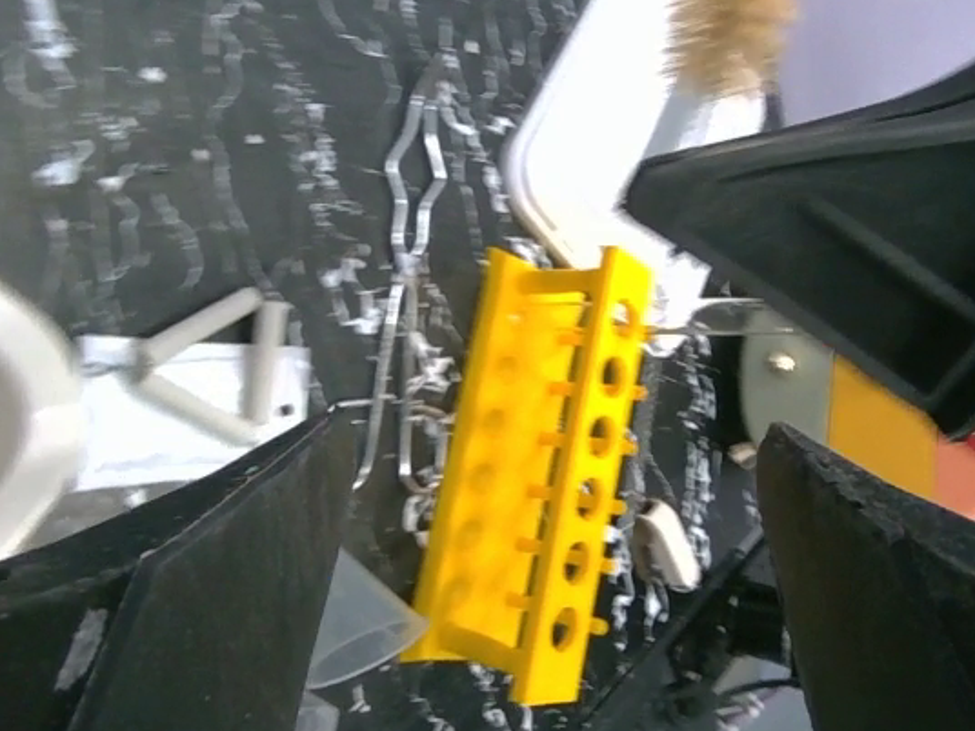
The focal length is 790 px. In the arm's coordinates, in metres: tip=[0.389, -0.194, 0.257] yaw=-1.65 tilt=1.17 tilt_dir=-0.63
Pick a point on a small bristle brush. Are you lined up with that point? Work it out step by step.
Small bristle brush: at (732, 22)
Where the gripper would land if lowered vertically: (71, 380)
Gap right in the picture ≈ 0.022 m
Gap up in the picture ≈ 0.077 m
Picture right, in the arm's axes = (cos(yaw), sin(yaw)) = (cos(-1.65), sin(-1.65)) = (-0.079, -0.997)
Picture up, in the arm's axes = (-sin(yaw), cos(yaw)) = (0.997, -0.079)
Move = gap right * picture right + gap up * picture up = 0.022 * (-0.079, -0.997) + 0.077 * (0.997, -0.079) = (0.075, -0.028) m
New position = tip + move = (0.389, -0.194) + (0.075, -0.028) = (0.464, -0.222) m
Distance to move = sqrt(0.075^2 + (-0.028)^2) = 0.080 m
Lined up (within 0.02 m)? 0.080 >= 0.02, so no
